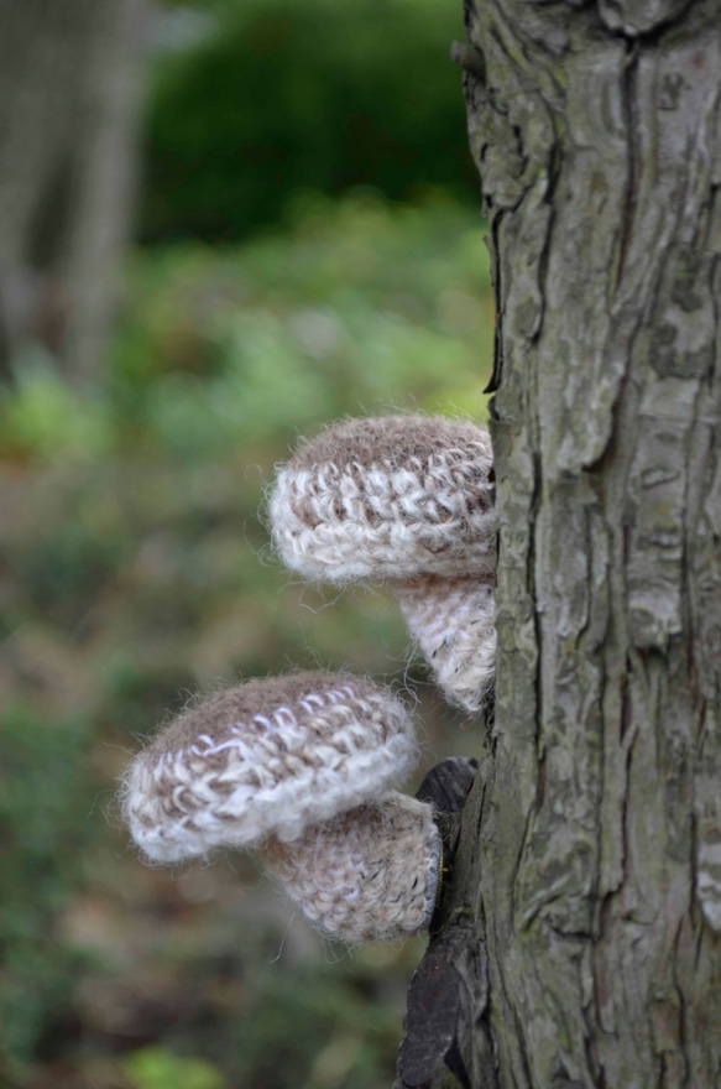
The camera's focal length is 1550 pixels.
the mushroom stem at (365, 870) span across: 2.7cm
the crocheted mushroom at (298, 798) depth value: 29.2cm
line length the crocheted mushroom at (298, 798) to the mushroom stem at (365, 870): 3.3cm
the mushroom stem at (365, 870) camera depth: 31.7cm
